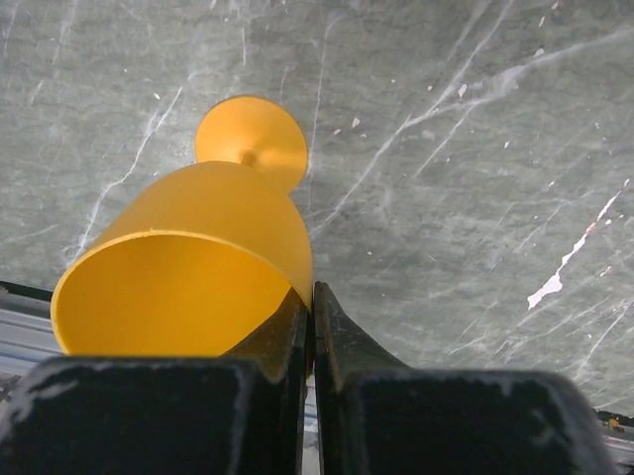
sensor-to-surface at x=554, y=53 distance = 8.7 in
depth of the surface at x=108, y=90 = 9.5 in
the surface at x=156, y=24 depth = 8.7 in
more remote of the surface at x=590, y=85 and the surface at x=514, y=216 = The surface at x=514, y=216
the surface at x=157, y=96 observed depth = 9.5 in
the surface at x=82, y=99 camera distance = 9.6 in
